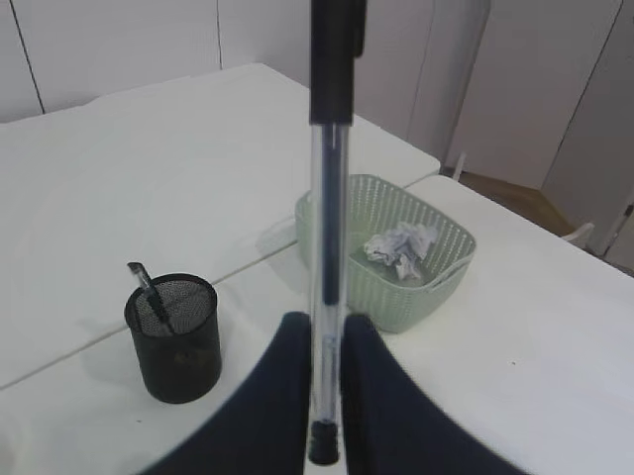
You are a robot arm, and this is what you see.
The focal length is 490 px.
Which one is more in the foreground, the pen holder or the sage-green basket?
pen holder

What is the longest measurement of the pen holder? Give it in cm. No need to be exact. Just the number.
13

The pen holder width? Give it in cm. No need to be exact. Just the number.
8

